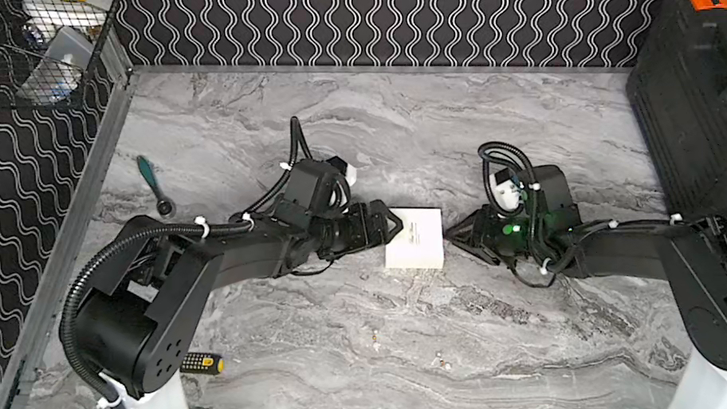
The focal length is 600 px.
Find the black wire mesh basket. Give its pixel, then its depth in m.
(39, 25), 0.839 m
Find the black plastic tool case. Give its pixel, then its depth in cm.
(694, 88), 92.2 cm
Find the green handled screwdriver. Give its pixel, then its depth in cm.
(147, 172), 106.0 cm
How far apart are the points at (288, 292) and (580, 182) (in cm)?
54.5
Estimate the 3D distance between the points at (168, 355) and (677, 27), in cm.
88.0
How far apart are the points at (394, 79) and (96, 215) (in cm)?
60.8
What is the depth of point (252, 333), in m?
0.890
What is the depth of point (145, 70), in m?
1.261
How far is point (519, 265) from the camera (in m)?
0.961
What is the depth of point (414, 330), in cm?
89.2
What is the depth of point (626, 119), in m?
1.153
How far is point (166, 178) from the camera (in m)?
1.062
